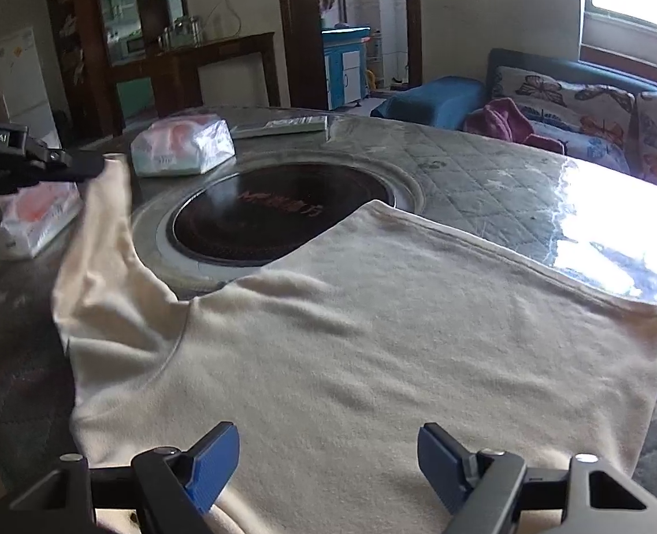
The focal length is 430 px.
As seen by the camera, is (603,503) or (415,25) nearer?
(603,503)

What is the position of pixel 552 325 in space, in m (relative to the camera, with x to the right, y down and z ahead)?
(0.148, 0.035, 0.254)

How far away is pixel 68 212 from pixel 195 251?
226 millimetres

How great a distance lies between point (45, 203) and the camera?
440 mm

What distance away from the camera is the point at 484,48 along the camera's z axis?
176.4 centimetres

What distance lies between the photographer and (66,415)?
0.746 ft

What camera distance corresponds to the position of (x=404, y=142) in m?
0.588

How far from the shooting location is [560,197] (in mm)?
429

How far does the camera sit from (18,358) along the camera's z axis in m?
0.275

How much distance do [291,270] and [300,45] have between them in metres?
2.495

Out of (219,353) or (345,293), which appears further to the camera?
(345,293)

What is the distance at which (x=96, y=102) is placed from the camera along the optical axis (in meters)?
3.532

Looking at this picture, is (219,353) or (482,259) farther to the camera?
(482,259)

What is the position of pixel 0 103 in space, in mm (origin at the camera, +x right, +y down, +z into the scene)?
(-2968, -1640, 2868)

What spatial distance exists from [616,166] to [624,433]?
5.014 ft

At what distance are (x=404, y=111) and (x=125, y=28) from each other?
14.028ft

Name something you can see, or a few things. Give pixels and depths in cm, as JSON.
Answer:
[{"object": "remote", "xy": [282, 126], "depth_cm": 65.3}, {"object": "cream T-shirt", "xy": [385, 343], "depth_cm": 25.5}, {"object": "butterfly-print sofa", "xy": [645, 122], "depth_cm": 131.5}, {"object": "round dark hob", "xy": [282, 215], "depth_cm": 42.8}]

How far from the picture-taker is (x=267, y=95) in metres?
2.551
